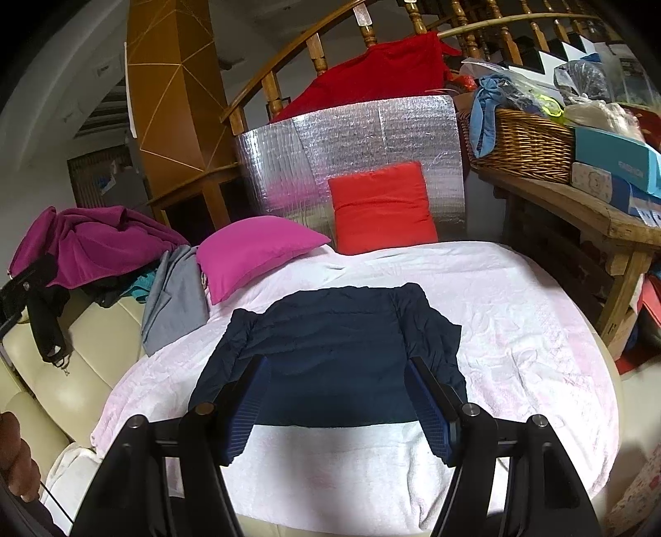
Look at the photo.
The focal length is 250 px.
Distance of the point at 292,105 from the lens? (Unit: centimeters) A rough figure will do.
91 cm.
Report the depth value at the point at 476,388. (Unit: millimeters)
358 mm.
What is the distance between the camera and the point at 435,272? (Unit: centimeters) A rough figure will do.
70 cm.
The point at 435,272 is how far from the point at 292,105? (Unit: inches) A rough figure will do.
37 in.
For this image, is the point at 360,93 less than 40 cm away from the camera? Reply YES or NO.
NO.
